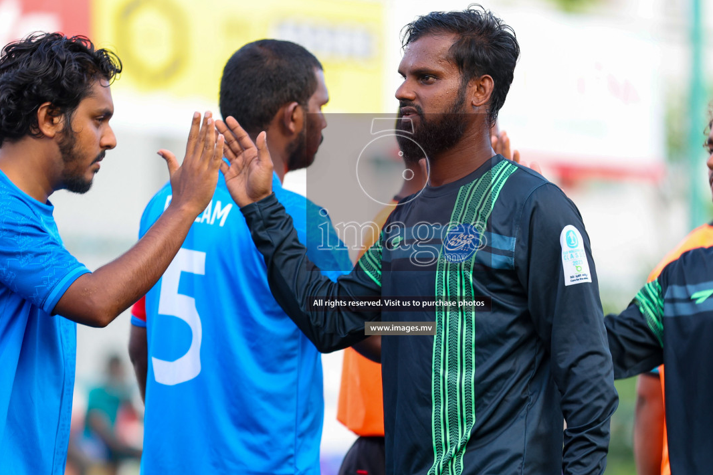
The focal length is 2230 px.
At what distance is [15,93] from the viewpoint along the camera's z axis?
649 centimetres

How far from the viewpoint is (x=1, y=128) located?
256 inches

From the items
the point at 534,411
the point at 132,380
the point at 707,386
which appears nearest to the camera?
the point at 534,411

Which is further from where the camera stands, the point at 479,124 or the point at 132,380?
the point at 132,380

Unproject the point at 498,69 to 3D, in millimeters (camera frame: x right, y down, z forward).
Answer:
(420, -497, 6565)

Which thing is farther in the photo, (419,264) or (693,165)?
(693,165)

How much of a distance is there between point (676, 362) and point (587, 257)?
4.49 ft

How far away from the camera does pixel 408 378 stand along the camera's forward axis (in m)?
6.20

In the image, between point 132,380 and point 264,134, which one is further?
point 132,380

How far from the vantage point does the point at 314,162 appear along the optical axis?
787cm

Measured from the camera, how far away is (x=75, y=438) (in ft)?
74.6

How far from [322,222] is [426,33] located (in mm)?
1108

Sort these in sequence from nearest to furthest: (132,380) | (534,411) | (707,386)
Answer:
(534,411) → (707,386) → (132,380)

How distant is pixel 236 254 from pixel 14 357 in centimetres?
121

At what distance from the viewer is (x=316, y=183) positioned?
24.7ft

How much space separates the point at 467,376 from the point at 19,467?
1240 mm

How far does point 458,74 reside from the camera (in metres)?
6.47

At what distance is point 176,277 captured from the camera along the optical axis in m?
7.30

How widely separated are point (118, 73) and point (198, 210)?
662mm

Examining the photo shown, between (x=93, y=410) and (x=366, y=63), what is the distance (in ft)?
16.5

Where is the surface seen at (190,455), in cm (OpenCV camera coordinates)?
(-52, 68, 698)

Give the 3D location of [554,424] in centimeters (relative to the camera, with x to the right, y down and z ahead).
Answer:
(54, 51, 605)

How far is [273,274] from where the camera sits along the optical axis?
6.78m
